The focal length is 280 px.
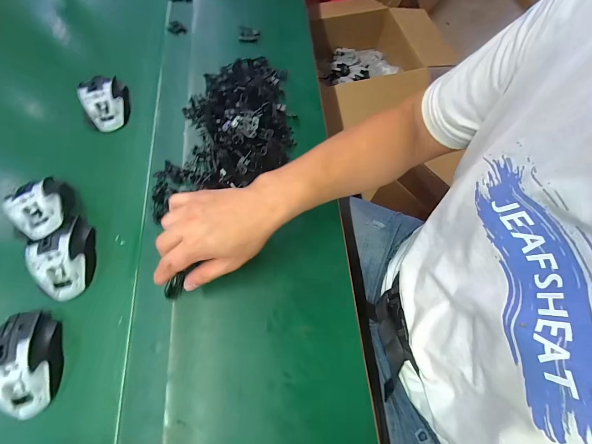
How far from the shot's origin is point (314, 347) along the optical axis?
377mm

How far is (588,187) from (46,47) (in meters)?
1.277

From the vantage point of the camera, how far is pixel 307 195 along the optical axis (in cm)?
33.3

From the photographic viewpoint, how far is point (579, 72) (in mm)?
198

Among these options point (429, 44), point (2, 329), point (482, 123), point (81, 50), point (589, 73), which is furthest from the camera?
point (429, 44)

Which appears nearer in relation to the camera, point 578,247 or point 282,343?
point 578,247

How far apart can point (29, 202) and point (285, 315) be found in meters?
0.373

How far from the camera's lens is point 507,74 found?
0.837 ft

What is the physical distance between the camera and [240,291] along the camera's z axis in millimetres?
393

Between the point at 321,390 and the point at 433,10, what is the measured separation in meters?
2.007

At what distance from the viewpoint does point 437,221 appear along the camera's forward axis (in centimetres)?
33.8

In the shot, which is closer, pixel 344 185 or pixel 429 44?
pixel 344 185

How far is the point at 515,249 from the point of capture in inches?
9.37

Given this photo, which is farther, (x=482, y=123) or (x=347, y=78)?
(x=347, y=78)

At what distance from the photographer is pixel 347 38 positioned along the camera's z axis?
1.217 metres

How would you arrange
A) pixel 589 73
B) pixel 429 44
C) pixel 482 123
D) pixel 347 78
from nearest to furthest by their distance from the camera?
1. pixel 589 73
2. pixel 482 123
3. pixel 347 78
4. pixel 429 44

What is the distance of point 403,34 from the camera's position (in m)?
1.333

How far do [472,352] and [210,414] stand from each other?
11.74 inches

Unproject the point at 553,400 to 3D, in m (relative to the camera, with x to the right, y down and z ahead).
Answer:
(0.165, 0.115, 0.180)

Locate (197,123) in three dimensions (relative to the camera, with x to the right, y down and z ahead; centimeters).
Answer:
(-17.5, -17.4, 49.6)

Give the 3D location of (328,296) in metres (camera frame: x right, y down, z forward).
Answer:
(0.047, 0.108, 0.402)

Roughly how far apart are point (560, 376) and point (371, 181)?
26.4cm

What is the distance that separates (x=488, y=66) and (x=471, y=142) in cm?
7.5
